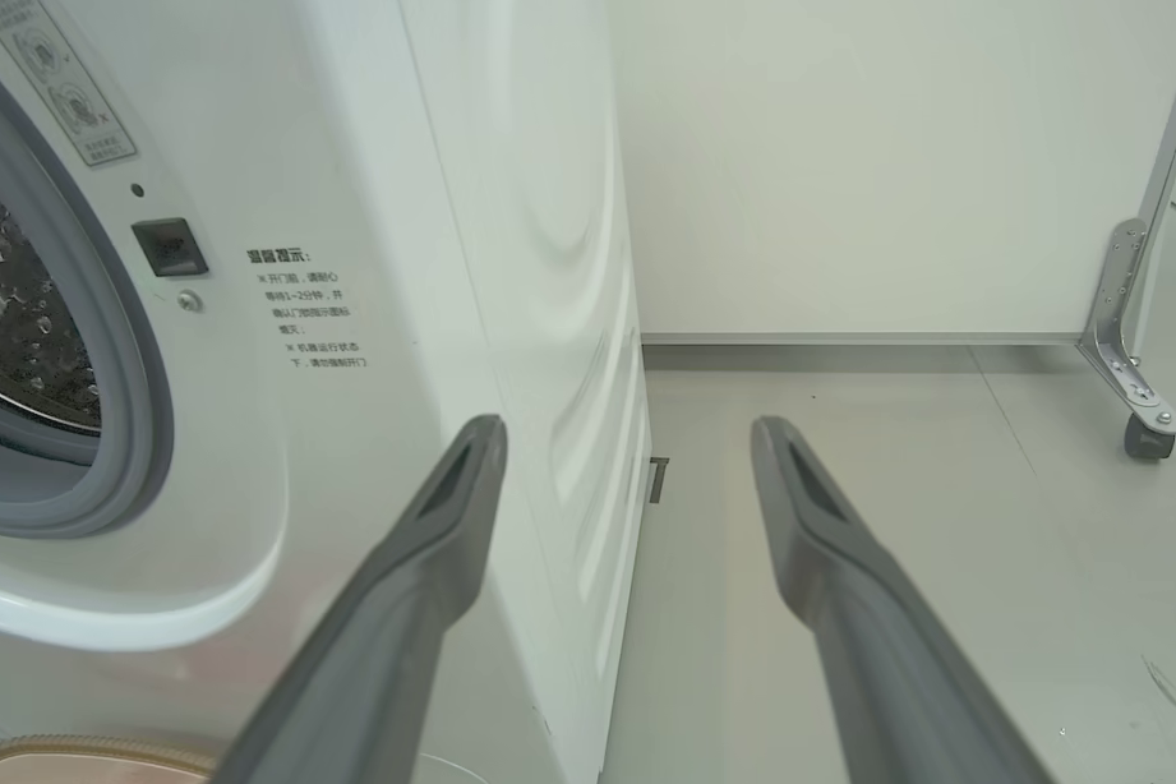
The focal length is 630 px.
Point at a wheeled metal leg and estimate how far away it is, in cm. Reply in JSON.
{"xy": [1157, 424], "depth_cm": 68.6}
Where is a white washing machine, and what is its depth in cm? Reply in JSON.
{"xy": [210, 207], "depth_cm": 19.7}
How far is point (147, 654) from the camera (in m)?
0.38
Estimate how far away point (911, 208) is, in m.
0.76
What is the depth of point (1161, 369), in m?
0.85
